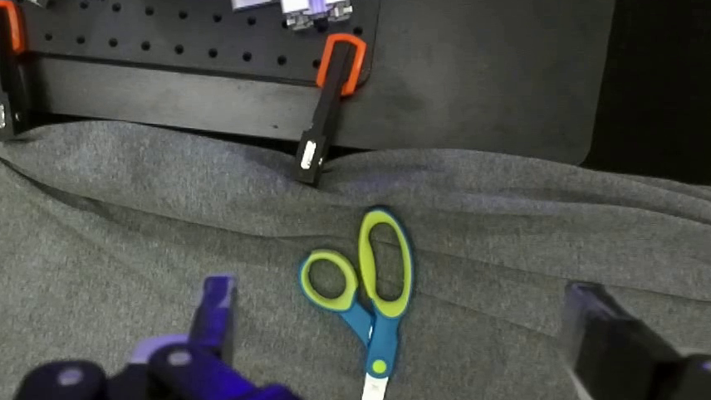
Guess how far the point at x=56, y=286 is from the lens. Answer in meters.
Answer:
0.46 meters.
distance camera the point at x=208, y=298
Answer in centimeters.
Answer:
14 centimeters.
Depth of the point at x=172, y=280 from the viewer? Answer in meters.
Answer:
0.46 meters.
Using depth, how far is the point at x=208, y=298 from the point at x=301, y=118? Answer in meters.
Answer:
0.33 meters.
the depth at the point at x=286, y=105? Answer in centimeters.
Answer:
46 centimeters.
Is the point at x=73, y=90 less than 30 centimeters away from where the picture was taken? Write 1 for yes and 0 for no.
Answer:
0
